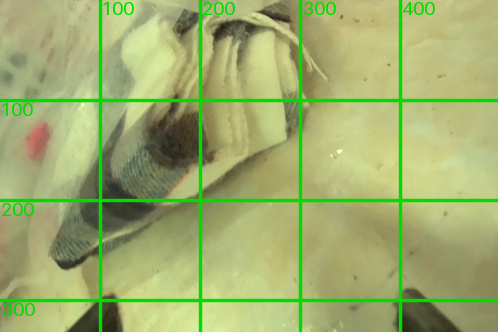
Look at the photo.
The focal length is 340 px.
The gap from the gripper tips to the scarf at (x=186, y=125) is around 10.0 centimeters.
